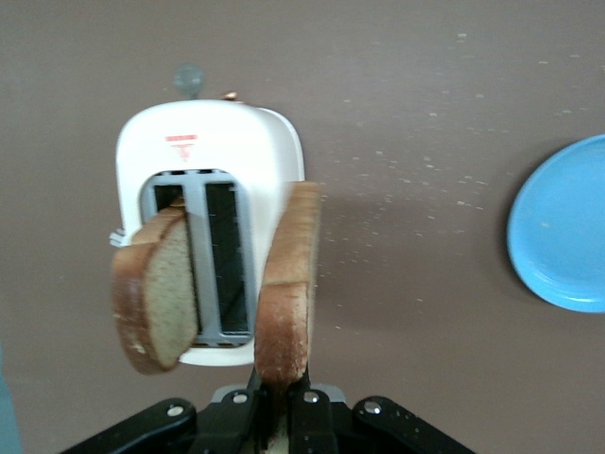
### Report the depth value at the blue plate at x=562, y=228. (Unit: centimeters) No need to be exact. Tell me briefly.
Roughly 41 cm.

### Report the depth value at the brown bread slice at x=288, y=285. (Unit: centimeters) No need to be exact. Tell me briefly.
Roughly 13 cm.

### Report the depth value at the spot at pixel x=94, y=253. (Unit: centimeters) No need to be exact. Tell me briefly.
Roughly 48 cm.

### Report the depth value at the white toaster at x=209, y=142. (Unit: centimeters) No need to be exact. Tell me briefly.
Roughly 27 cm.

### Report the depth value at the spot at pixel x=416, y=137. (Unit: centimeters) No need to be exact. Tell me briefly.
Roughly 41 cm.

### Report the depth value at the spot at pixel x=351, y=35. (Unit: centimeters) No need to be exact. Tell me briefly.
Roughly 39 cm.

